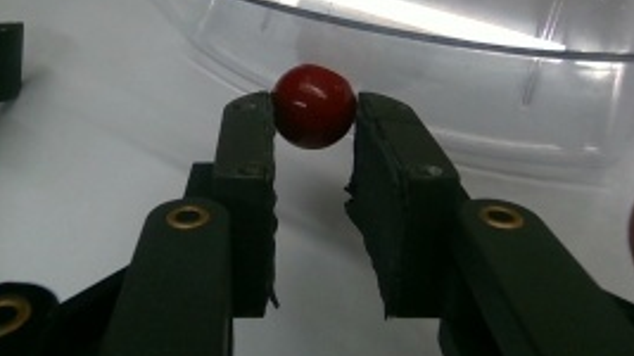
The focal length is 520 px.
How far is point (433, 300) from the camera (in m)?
0.075
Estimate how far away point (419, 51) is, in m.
0.144
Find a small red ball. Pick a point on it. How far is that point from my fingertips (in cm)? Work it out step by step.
Where the fingertips would meet: at (313, 134), depth ≈ 11.2 cm
Small red ball: at (314, 105), depth ≈ 9.1 cm
Forward = object depth - fingertip depth = 9.1 - 11.2 = -2.1 cm
Right of the fingertips ≈ -0.1 cm
Down from the fingertips ≈ -0.6 cm
Total distance = √(forward² + right² + down²) = √((-2.1)² + (-0.1)² + (-0.6)²) = 2.2 cm
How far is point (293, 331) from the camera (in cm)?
11.4
